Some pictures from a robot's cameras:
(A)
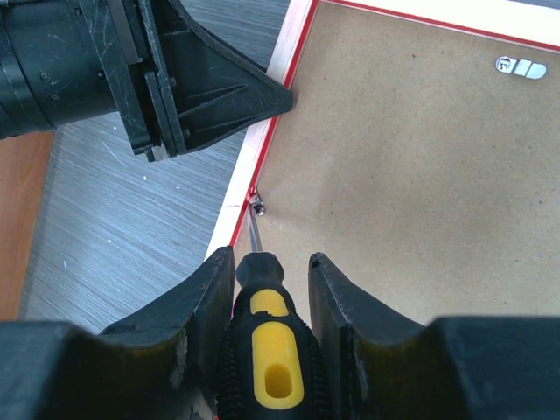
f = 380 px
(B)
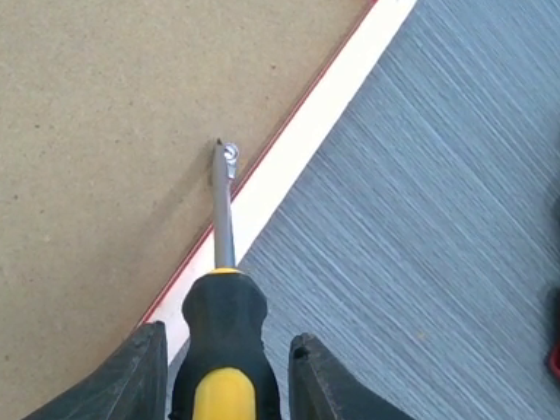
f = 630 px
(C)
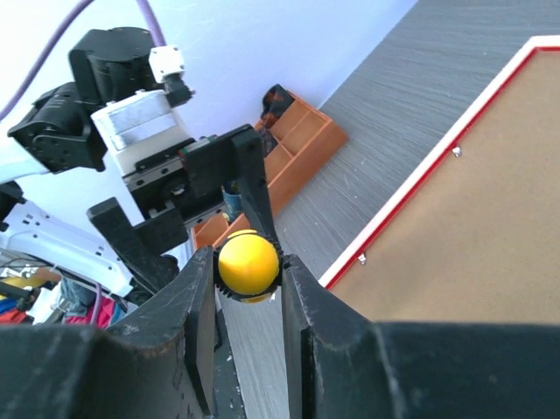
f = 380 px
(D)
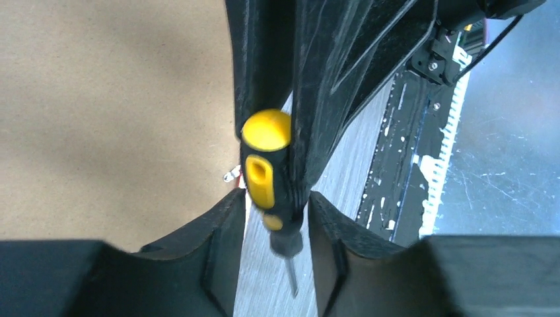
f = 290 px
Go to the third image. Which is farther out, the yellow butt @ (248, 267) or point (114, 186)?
Point (114, 186)
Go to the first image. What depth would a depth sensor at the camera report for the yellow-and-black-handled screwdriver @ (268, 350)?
9.9 centimetres
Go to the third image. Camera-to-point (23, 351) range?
3.1 centimetres
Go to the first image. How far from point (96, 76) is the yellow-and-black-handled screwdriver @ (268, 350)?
14.9 centimetres
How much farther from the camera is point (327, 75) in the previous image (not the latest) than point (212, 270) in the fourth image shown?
77.4 centimetres
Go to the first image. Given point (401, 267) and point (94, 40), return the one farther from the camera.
Point (401, 267)
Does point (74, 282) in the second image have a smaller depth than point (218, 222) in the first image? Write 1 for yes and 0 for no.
1
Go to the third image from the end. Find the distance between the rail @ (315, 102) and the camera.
28.3 centimetres
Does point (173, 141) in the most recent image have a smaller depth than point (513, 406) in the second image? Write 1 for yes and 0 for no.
1
